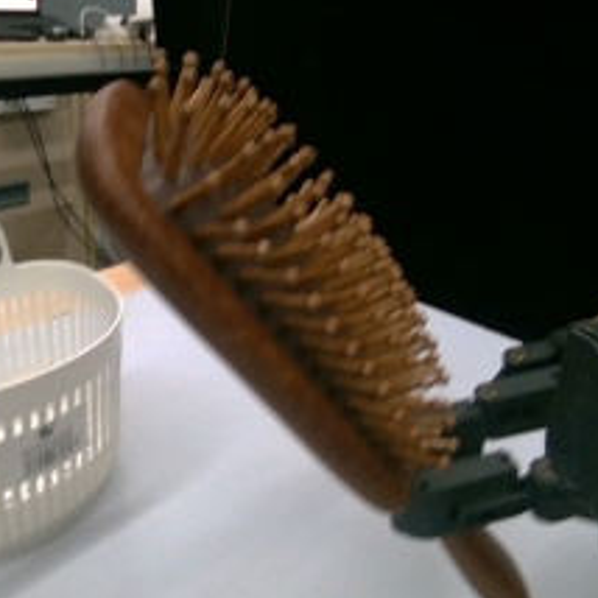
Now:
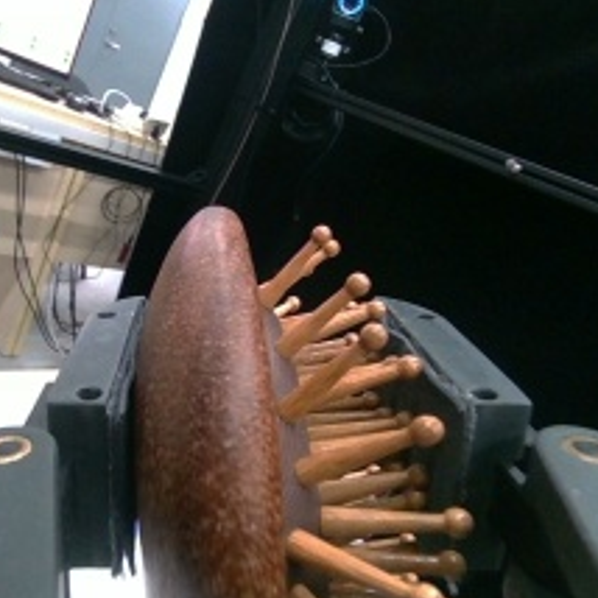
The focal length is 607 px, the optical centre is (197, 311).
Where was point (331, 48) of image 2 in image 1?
out of view
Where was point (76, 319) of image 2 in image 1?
hidden
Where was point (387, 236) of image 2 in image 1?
[407, 42]
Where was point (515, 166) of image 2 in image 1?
out of view
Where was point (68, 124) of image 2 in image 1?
[55, 57]
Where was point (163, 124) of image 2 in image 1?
[146, 22]
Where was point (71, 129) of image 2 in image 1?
[60, 62]
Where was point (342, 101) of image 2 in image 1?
out of view
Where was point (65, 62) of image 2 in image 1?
out of view
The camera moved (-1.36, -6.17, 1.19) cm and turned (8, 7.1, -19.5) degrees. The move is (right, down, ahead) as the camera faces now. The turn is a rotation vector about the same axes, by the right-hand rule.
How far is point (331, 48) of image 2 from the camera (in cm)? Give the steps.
Same point in image 1: out of view, so can't triangulate
Depth ≈ 144.1 cm
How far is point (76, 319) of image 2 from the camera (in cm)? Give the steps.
Same point in image 1: hidden, so can't triangulate
Depth ≈ 188.8 cm
